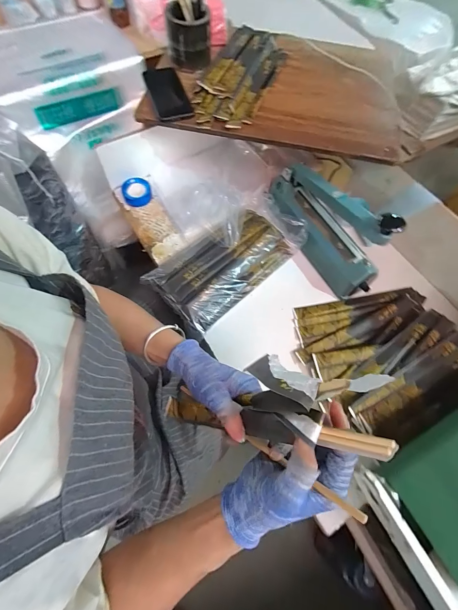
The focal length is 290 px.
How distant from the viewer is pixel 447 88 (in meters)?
1.205

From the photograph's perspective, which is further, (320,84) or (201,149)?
(201,149)

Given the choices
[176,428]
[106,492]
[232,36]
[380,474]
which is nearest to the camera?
[106,492]

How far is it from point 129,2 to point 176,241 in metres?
1.003

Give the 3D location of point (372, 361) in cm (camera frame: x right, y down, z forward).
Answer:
(26.2, 10.4, 52.8)

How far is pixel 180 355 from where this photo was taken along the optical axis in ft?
1.120

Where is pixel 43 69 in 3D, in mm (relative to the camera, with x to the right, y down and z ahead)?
(-613, -780, 960)

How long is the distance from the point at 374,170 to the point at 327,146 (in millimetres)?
131

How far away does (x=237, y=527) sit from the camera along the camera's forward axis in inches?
9.84

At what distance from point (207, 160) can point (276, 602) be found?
1.382 metres

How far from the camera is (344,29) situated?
1.439 meters

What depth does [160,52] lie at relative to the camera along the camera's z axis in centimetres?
104.7

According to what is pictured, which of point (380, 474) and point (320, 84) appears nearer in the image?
point (380, 474)

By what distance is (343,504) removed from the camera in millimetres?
227

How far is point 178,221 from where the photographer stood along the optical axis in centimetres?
68.5

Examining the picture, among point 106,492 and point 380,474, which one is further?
point 380,474

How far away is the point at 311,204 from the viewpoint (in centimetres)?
61.2

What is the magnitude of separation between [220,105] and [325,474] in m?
0.662

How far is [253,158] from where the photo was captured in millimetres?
751

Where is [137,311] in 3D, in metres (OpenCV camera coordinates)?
(-0.126, 0.009, 0.397)

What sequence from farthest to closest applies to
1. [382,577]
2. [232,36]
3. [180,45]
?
1. [232,36]
2. [180,45]
3. [382,577]

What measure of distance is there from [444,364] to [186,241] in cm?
55.4

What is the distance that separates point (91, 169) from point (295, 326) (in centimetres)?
89.6
